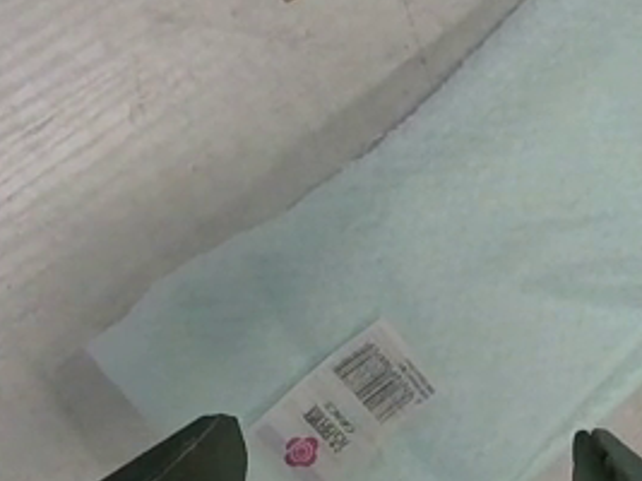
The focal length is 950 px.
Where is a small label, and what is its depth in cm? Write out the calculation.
Position in the image: (335, 417)
Endpoints: (283, 467), (409, 353)
Apparent size = √((409 − 283)² + (467 − 353)²) = 170 px
Physical size ≈ 4.7 cm
Distance from the camera = focal length × physical size ÷ apparent size = 950 × 4.7 ÷ 170 = 26.3 cm
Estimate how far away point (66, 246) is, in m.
0.23
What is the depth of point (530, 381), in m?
0.28
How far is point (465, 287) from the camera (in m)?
0.27
